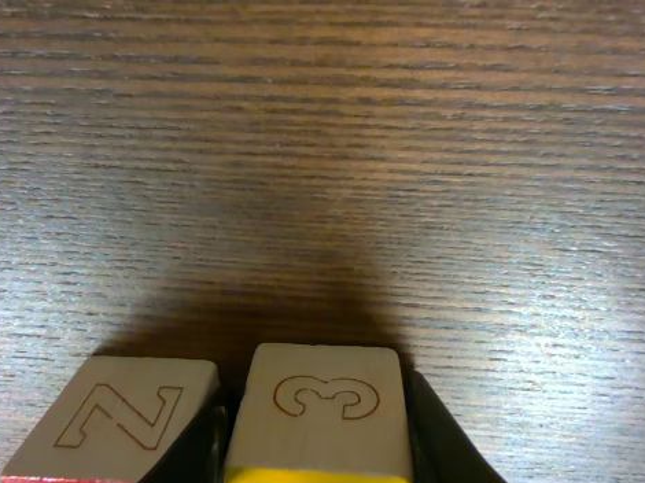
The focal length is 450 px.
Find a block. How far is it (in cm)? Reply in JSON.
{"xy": [320, 441], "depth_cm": 7.2}
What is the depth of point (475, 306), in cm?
8.7
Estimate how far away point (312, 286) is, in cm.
8.7
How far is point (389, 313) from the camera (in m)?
0.089
